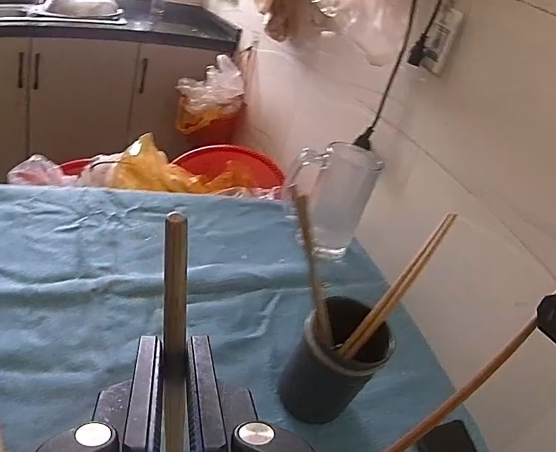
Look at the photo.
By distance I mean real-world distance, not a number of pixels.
Tell me the distance between the spot at pixel (82, 285) and the spot at pixel (59, 31). -> 44.4 in
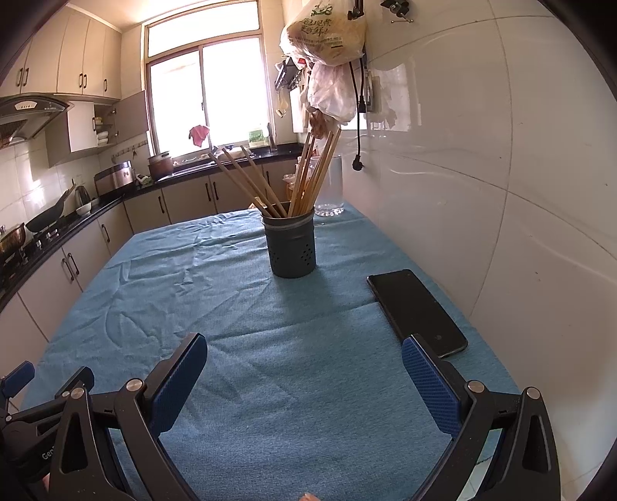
Tell me the distance between the spot at pixel (231, 96) and the spot at pixel (203, 177). -> 36.7 in
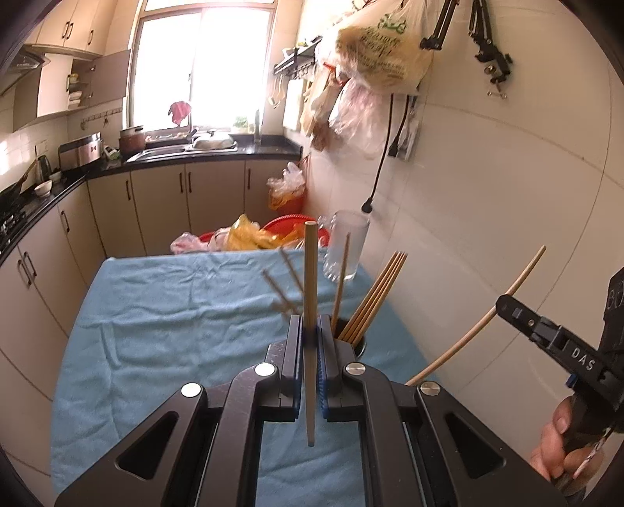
Tell me the distance between the spot at pixel (144, 99) and the spot at pixel (183, 198). -> 41.7 in
